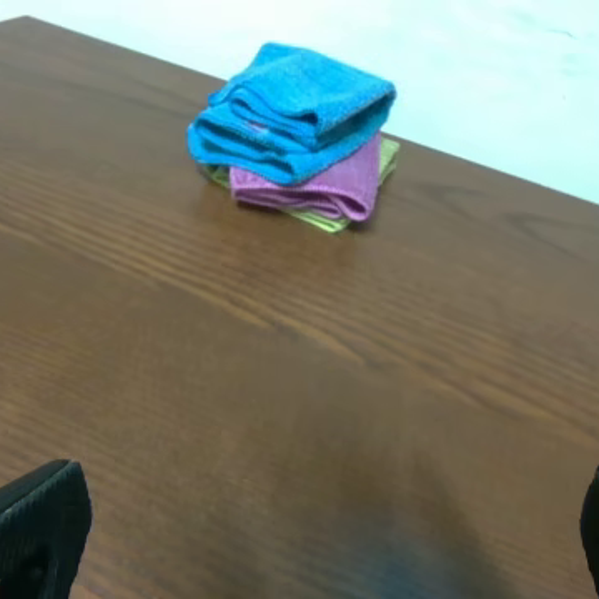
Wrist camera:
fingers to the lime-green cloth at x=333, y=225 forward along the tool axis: 33.5 centimeters
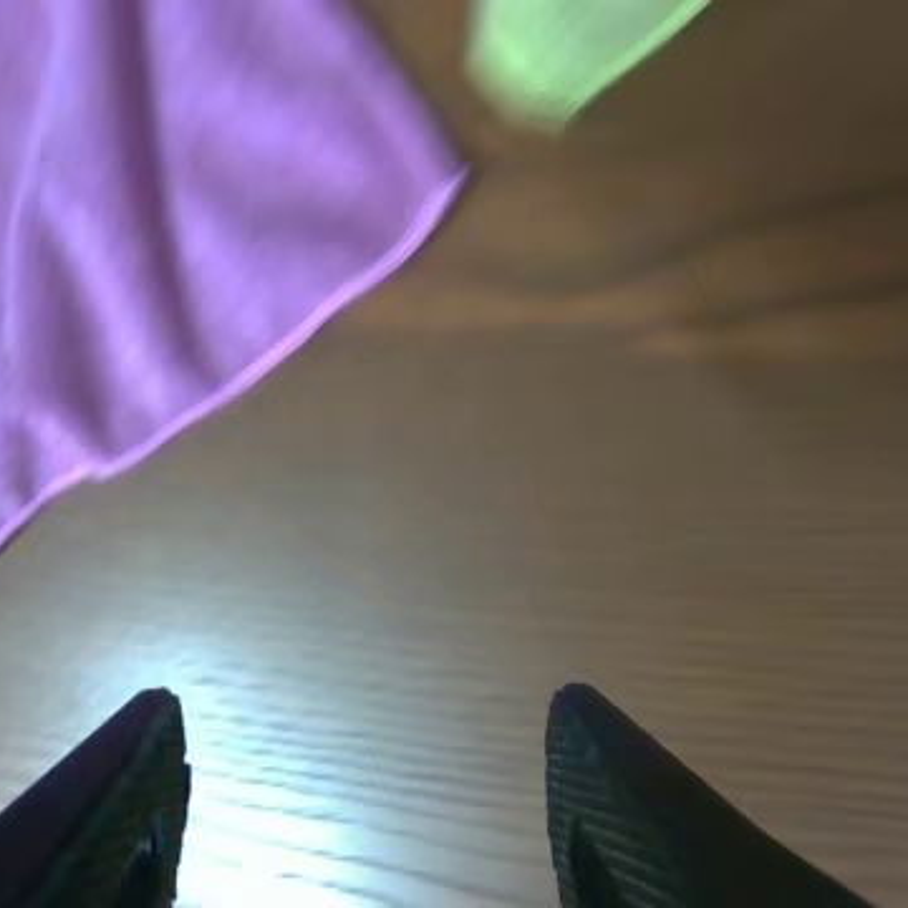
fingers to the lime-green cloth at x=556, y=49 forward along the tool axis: 17.4 centimeters
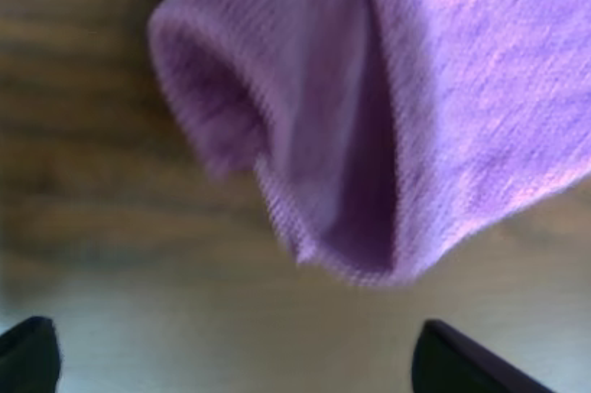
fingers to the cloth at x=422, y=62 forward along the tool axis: 3.8 centimeters
